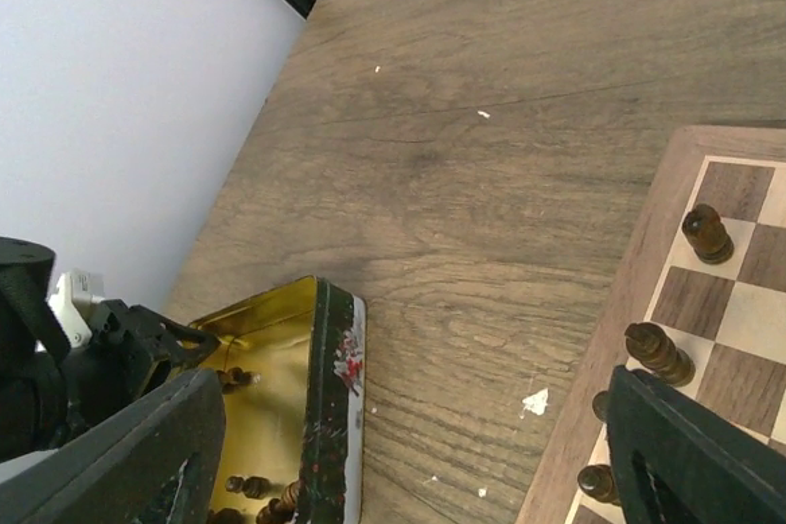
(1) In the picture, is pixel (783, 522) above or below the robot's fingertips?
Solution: below
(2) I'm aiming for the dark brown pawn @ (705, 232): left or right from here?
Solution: right
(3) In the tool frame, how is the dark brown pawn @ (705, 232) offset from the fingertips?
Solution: right 13.1 centimeters, down 3.5 centimeters and forward 13.7 centimeters
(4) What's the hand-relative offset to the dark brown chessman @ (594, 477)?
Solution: right 7.3 centimeters, down 11.2 centimeters and forward 7.2 centimeters
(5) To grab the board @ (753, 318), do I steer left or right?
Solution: right
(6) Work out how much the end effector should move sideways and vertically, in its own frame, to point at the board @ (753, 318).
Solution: right 15.3 centimeters and down 7.1 centimeters
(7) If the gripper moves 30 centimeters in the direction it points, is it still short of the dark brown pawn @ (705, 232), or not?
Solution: no
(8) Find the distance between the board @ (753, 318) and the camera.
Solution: 23.3 centimeters
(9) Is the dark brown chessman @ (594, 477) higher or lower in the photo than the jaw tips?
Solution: lower
